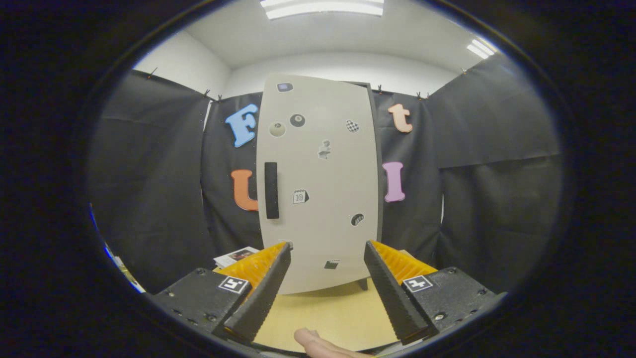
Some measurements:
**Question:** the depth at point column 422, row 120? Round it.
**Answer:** 97 centimetres

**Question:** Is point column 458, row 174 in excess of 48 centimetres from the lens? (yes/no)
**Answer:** Yes

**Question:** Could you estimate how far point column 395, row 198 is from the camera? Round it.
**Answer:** 100 centimetres

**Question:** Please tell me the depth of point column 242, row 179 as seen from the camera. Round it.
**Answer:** 93 centimetres

